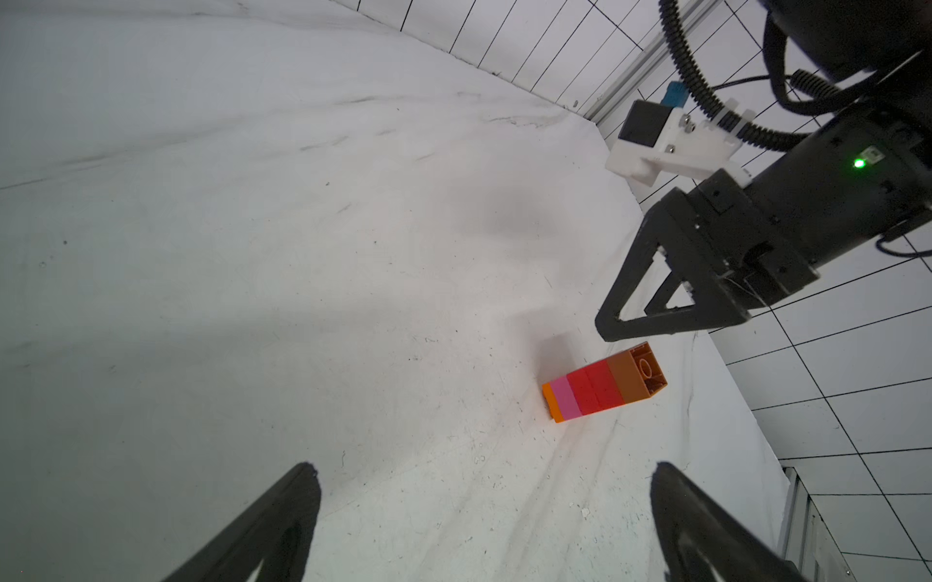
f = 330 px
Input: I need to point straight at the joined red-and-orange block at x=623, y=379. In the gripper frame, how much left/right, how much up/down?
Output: Right by 9.7 centimeters; down by 6.4 centimeters
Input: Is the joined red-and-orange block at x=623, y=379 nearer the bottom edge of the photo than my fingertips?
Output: No
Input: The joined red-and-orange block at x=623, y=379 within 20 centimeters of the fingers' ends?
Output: Yes
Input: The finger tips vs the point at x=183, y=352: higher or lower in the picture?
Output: Lower
